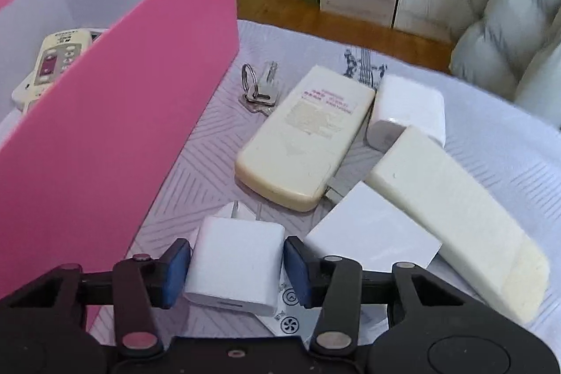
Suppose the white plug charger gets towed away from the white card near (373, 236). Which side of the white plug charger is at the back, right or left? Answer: Right
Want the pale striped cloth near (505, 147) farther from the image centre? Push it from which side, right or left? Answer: Left
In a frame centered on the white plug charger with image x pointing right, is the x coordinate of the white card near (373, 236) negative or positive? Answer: Positive
